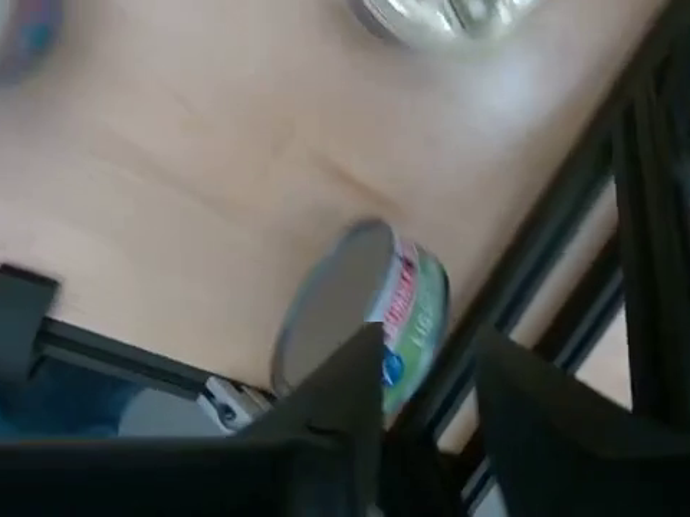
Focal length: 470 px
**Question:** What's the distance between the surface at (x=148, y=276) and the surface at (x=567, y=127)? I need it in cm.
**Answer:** 23.2 centimetres

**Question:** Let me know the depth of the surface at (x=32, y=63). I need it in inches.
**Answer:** 7.7 inches

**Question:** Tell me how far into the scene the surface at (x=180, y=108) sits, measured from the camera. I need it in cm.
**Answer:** 20.9 centimetres

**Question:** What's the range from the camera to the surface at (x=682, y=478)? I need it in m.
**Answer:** 0.039 metres

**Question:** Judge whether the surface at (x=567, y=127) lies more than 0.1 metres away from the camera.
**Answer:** Yes

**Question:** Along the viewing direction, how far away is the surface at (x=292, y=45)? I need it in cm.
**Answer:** 21.1 centimetres

